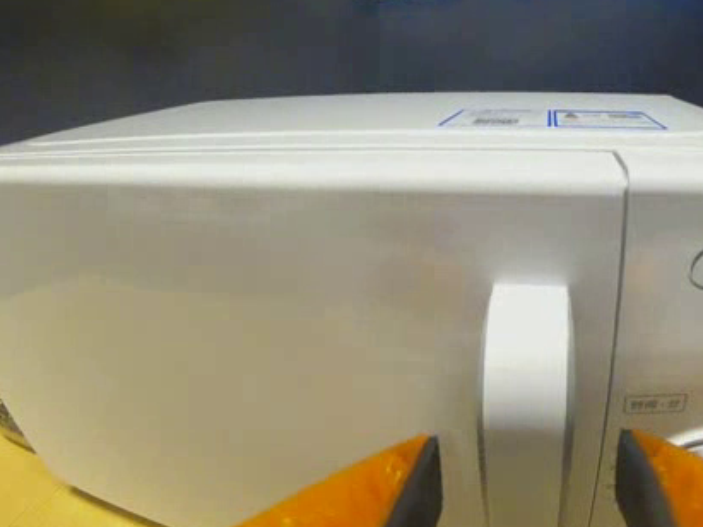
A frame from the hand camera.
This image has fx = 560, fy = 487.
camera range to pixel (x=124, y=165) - 16 centimeters
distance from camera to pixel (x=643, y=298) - 13 centimeters
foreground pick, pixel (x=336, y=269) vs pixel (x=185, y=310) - Pixel (x=336, y=269)
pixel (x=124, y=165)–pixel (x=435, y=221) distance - 10 centimeters
